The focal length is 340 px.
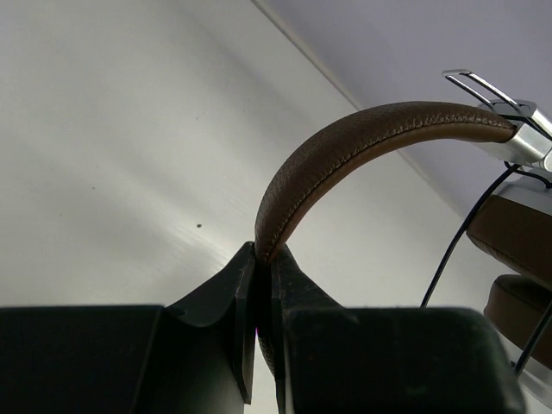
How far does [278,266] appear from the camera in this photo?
0.11 metres

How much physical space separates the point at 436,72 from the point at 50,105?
423 mm

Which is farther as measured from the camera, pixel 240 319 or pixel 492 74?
pixel 492 74

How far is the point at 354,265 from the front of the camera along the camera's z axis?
0.44m

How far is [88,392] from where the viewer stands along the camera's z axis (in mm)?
30

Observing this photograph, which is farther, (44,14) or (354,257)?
(354,257)

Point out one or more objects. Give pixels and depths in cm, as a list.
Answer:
- brown headband (362, 138): 11.0 cm

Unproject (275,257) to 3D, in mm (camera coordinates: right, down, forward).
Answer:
(-1, 16, 120)

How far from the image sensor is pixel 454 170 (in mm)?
540

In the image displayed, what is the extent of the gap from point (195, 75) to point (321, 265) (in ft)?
0.84

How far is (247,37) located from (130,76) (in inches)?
6.34

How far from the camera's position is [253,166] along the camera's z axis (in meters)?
0.38

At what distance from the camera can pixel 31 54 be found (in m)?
0.28

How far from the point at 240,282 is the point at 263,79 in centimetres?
36.5

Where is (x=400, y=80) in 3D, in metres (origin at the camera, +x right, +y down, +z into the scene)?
(0.164, -0.176, 0.449)

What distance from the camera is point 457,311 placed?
0.04m

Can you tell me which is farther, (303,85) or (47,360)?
(303,85)

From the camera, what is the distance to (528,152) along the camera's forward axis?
0.400 feet
